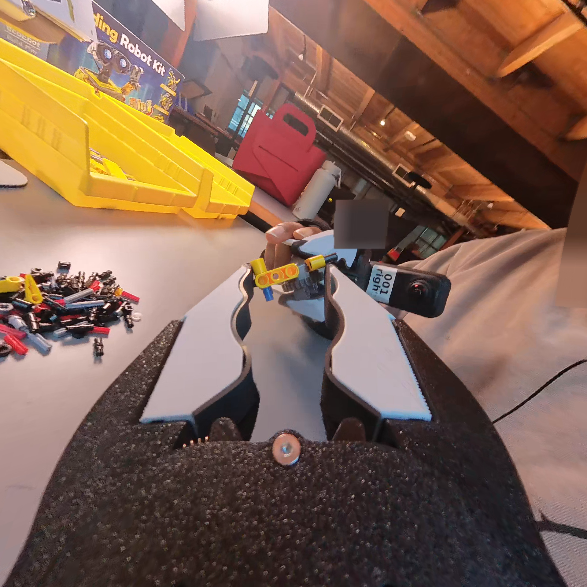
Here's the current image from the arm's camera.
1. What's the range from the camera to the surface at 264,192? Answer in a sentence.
The distance between the lens and the surface at 264,192 is 43.3 inches.
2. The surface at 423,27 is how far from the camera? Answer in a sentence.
The distance between the camera and the surface at 423,27 comes out to 112.7 inches.
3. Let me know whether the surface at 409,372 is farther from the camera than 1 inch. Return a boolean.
True
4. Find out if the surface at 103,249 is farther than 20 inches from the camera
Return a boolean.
False
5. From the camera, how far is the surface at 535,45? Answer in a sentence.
The estimated depth of the surface at 535,45 from the camera is 96.4 inches.
